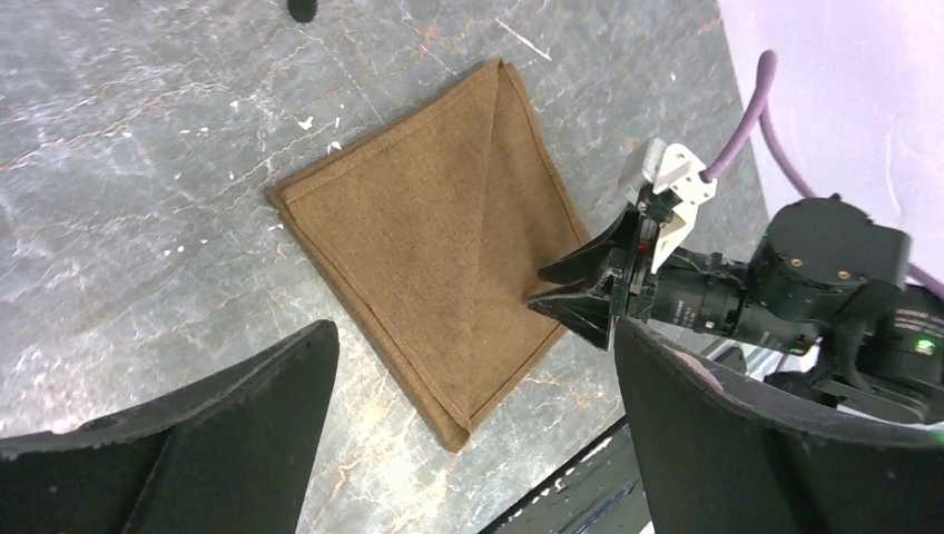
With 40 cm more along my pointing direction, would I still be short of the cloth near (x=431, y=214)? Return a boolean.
false
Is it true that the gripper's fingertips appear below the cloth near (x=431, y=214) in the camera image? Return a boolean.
true
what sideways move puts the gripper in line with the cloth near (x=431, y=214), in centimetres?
3.6 left
